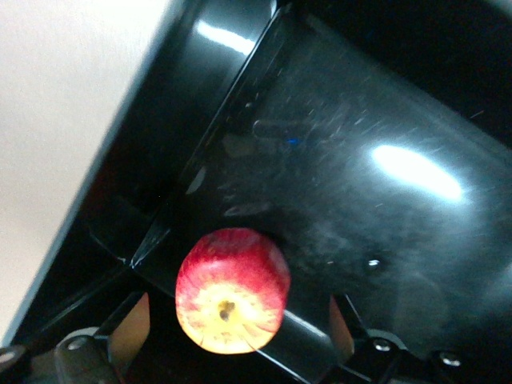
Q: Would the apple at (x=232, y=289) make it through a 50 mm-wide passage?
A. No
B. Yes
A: A
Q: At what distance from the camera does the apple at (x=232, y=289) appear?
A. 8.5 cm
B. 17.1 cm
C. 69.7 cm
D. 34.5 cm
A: B
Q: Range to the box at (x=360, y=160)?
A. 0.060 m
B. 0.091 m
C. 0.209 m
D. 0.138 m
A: C
